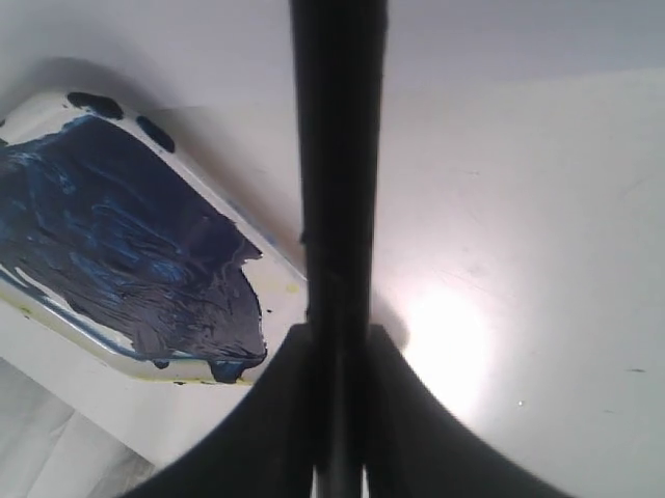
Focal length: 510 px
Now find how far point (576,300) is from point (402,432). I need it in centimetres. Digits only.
11.7
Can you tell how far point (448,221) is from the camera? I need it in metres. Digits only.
0.156
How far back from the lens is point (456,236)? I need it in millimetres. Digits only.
160
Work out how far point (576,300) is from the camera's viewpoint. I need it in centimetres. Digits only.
16.5
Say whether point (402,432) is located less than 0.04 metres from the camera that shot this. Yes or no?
No.
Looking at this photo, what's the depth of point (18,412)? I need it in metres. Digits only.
0.685
